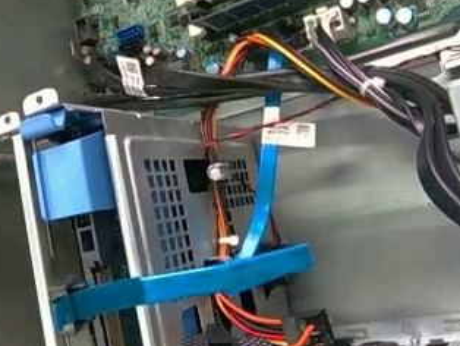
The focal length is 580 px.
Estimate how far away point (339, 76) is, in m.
0.25
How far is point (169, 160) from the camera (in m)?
0.25
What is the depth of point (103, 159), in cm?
21.8
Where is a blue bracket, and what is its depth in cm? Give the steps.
Position in the image: (239, 274)
Edge pixels: (54, 312), (312, 259)
Span in pixels = sqrt((312 - 54)^2 + (312 - 259)^2) = 263 px
Physical span ≈ 9.5 cm
Distance from the camera = focal length * physical span / span in pixels = 580 * 9.5 / 263 = 21.0 cm
